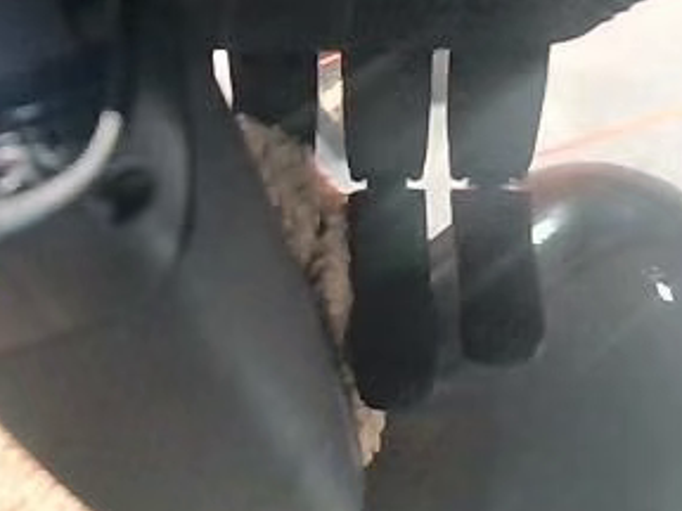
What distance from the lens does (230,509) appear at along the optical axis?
0.09 meters

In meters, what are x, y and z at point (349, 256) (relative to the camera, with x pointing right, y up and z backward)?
(0.001, 0.000, -0.107)

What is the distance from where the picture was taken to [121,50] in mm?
61

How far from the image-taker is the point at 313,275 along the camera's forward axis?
10.2 cm

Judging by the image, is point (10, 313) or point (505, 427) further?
point (505, 427)

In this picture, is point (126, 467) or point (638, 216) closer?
point (126, 467)

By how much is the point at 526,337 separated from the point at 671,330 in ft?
0.18

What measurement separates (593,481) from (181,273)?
0.361 feet

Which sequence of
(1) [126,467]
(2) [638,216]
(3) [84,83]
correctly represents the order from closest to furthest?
(3) [84,83]
(1) [126,467]
(2) [638,216]

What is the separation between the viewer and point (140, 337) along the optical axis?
0.227 ft

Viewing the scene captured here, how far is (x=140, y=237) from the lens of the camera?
0.06 metres

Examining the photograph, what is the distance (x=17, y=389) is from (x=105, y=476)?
0.02m

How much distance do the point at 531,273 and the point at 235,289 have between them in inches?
2.20

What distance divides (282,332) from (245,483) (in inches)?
0.82

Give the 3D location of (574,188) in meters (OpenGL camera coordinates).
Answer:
(0.053, 0.015, -0.165)

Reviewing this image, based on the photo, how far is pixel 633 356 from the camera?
15.4 cm

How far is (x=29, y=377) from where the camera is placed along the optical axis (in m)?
0.07

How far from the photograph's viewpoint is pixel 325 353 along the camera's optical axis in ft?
0.32

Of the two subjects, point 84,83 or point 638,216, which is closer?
point 84,83

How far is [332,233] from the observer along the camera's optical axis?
10.6 centimetres

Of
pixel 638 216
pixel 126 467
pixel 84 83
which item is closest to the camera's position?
pixel 84 83

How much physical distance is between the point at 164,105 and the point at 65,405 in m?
0.03

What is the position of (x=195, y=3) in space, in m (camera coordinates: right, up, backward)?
(-0.013, 0.023, -0.066)
